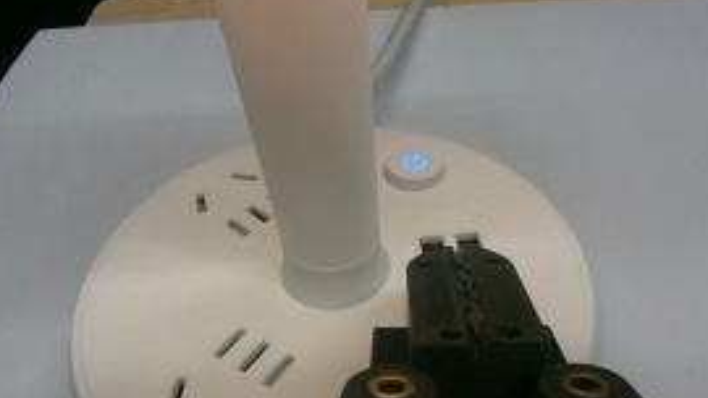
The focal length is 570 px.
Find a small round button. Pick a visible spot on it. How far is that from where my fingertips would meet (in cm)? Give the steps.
Where the fingertips would meet: at (449, 315), depth ≈ 11.4 cm
Small round button: at (415, 166), depth ≈ 15.4 cm
Ahead = object depth - fingertip depth = 15.4 - 11.4 = 4.0 cm
Right of the fingertips ≈ -0.6 cm
Down from the fingertips ≈ -3.8 cm
Distance = √(ahead² + right² + down²) = √(4.0² + (-0.6)² + (-3.8)²) = 5.5 cm
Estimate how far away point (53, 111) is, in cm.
23.7
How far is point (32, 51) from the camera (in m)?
0.27
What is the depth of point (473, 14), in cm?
28.4
